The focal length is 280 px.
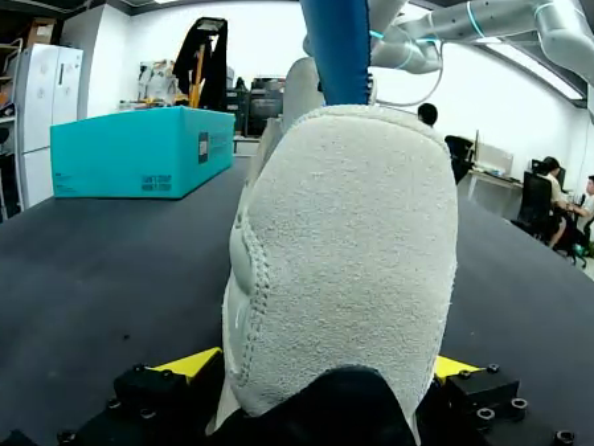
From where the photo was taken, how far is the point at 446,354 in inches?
5.64

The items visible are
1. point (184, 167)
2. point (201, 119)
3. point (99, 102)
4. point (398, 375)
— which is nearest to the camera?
point (398, 375)

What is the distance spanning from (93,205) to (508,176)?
431.3cm

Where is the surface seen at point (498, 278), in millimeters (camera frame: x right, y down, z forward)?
(220, 57, 245)

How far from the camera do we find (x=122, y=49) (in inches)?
101.65

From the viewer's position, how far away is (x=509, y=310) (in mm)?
188

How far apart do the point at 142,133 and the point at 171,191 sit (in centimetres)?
10.3

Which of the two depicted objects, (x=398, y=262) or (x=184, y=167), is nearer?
(x=398, y=262)

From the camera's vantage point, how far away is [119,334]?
13.7cm

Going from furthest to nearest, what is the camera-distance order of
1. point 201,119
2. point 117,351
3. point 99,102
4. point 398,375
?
point 99,102 > point 201,119 > point 117,351 > point 398,375

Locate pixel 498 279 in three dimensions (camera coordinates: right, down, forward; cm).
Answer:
(21.8, 5.8, 24.3)

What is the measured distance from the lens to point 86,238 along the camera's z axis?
25.2cm

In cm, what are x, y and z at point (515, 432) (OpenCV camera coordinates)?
(5.6, 5.4, 4.0)

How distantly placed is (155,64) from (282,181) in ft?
12.399

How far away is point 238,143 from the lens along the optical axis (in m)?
3.009

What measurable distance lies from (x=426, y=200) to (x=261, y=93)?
2804mm

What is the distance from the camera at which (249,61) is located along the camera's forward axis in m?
2.746

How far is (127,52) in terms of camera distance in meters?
2.667

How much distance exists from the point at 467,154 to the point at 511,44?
2.098m

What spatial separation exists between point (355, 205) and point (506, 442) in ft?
0.245

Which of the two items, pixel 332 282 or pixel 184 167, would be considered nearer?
pixel 332 282

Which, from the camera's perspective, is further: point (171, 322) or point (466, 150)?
point (466, 150)

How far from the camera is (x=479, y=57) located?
256.9 centimetres
